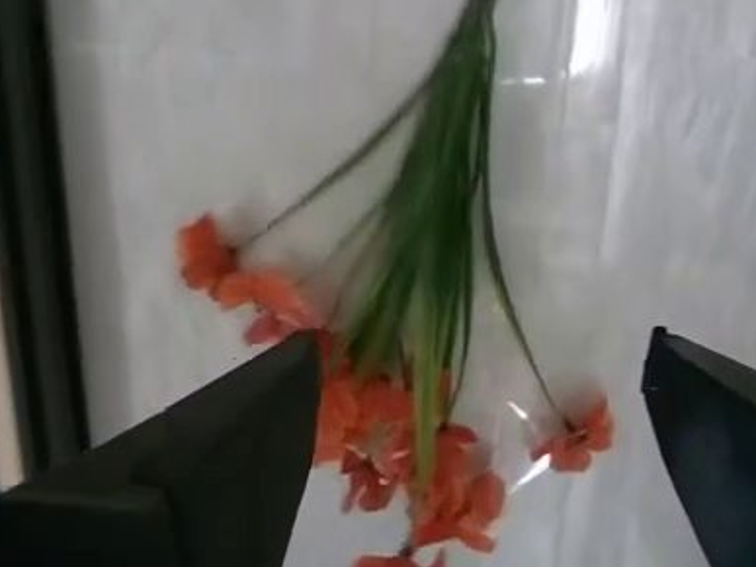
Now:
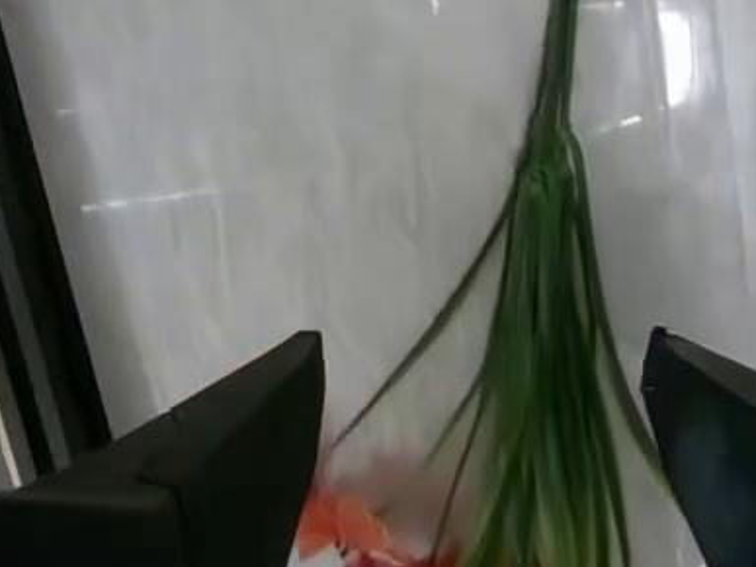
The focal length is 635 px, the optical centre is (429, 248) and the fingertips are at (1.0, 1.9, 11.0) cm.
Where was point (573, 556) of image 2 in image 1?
[433, 330]
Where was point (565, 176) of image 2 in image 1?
[481, 56]
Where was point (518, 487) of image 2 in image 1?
[402, 273]
